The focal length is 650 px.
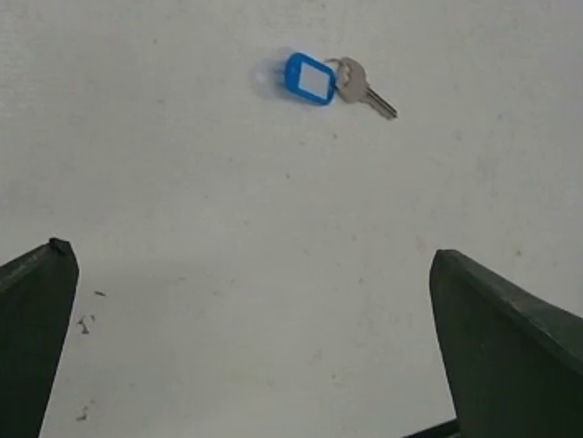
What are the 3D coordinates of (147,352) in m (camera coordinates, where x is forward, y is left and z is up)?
(0.324, 0.072, -0.066)

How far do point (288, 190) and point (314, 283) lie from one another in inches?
2.24

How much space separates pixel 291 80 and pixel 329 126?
0.044 meters

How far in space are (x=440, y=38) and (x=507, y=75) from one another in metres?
0.070

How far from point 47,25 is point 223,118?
3.85 inches

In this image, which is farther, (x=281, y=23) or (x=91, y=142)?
(x=281, y=23)

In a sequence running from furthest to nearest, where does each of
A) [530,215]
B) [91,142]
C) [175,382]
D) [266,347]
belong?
[530,215], [266,347], [175,382], [91,142]

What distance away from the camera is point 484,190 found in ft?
1.492

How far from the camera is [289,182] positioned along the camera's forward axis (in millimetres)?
363

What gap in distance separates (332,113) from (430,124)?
79mm

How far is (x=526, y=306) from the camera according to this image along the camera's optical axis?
0.107 meters

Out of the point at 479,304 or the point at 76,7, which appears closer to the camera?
the point at 479,304

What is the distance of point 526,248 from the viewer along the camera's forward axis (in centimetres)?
48.5

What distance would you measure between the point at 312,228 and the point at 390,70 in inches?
4.38

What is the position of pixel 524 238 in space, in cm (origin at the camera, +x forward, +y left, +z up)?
(48.3, -17.1, -1.4)

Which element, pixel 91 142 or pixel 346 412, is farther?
pixel 346 412

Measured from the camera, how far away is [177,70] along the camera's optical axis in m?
0.320

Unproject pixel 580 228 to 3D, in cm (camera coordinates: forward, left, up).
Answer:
(52.2, -22.9, -0.7)

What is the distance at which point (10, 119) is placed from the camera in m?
0.279

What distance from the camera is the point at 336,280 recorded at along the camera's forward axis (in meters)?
0.387

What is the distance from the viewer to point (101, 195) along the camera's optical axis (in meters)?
0.304

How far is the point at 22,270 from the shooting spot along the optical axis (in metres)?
0.124

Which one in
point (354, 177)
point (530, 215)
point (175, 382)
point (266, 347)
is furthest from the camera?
point (530, 215)
